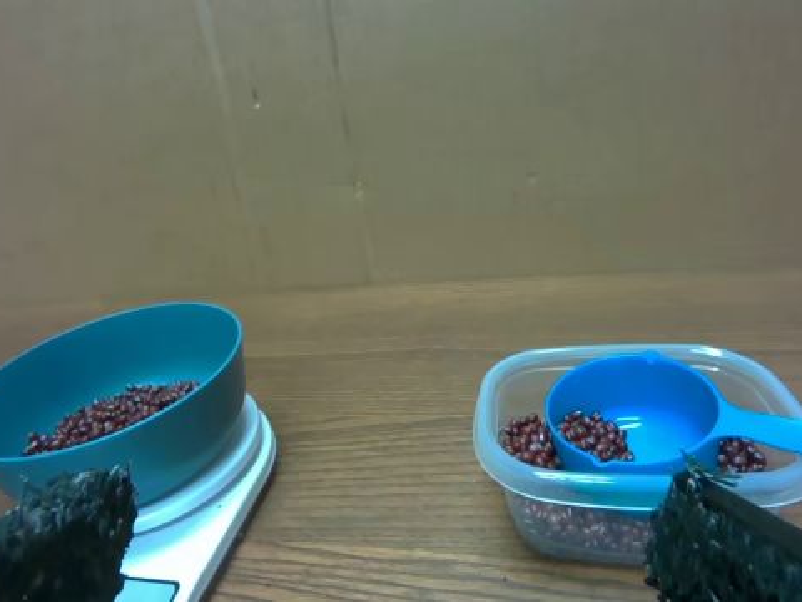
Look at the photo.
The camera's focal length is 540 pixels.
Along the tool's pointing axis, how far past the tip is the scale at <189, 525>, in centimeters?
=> 15.9 cm.
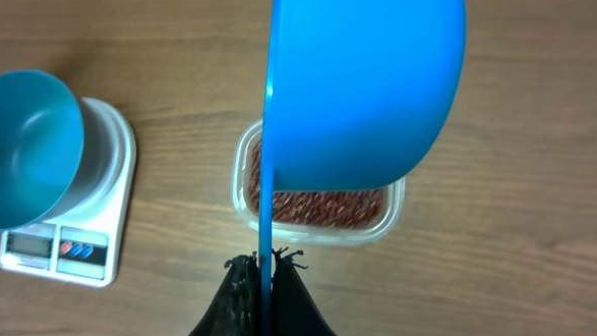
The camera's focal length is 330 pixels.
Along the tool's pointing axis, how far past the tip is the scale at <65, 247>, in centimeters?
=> 23.7 cm.
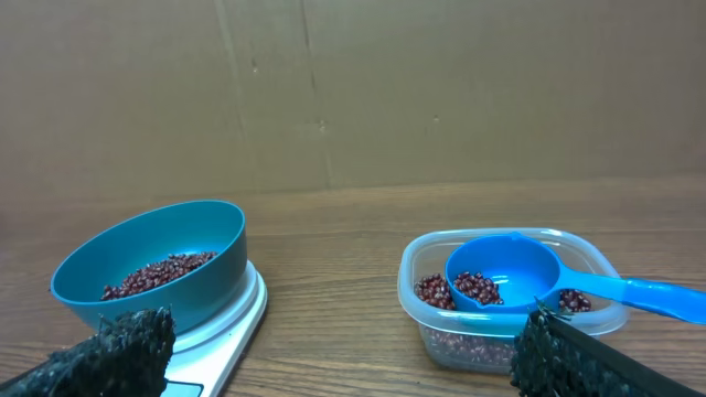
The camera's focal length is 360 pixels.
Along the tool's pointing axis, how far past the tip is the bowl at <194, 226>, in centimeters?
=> 28.7 cm.
